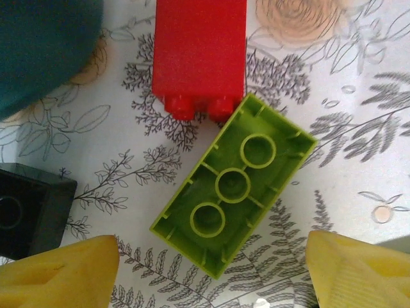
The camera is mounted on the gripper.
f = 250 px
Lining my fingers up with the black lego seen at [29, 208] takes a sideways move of 70 millimeters left.
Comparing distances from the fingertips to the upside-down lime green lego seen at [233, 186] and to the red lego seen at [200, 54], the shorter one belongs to the upside-down lime green lego.
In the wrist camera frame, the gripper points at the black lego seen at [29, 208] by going up.
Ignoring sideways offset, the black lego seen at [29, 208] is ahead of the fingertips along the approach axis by 7 millimeters.
